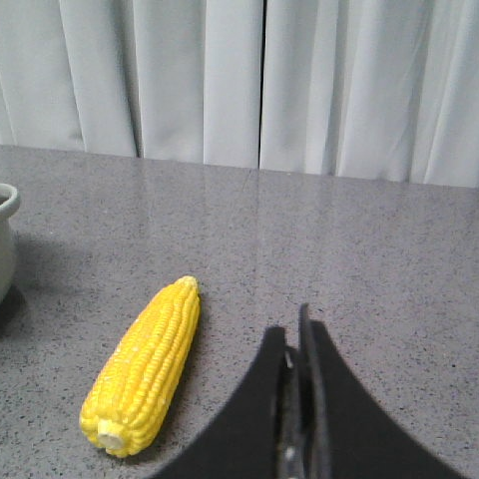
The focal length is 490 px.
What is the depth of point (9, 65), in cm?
75.4
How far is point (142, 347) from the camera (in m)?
0.349
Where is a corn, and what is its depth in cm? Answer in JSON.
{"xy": [125, 408], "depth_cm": 30.5}
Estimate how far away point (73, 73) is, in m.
0.750
